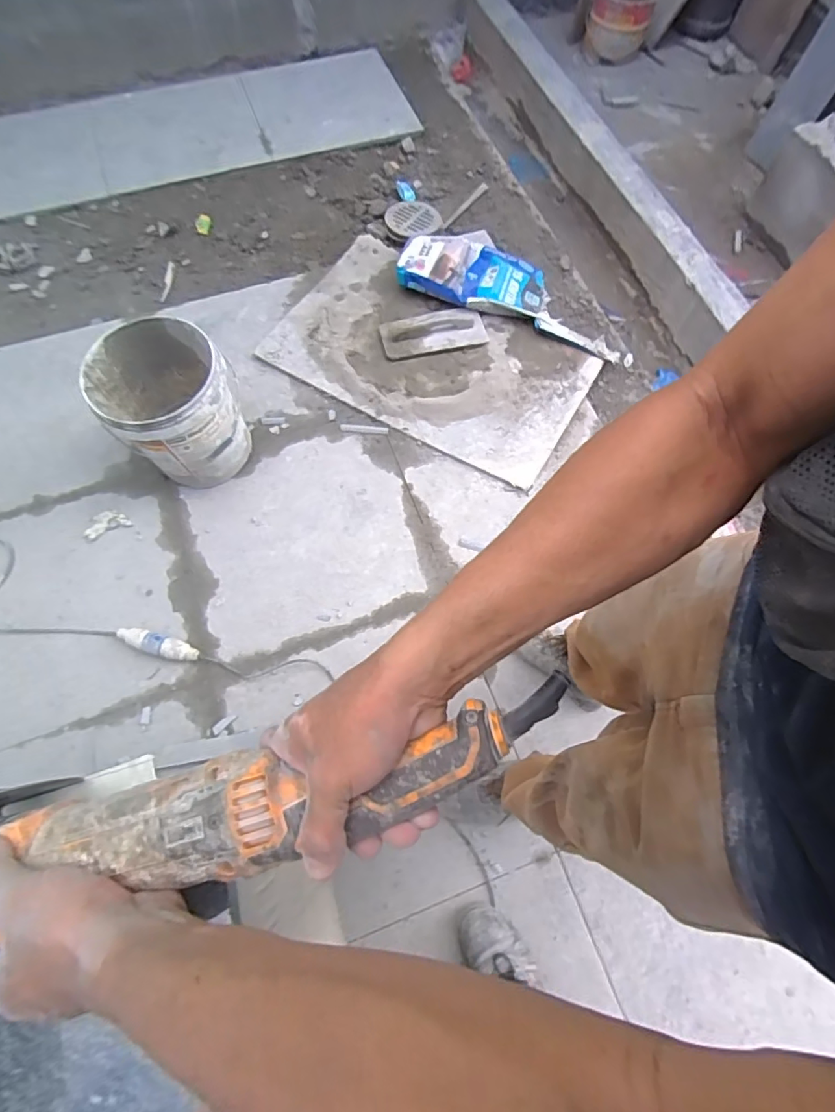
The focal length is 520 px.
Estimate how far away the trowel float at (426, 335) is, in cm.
154.5
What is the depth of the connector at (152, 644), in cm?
118.1
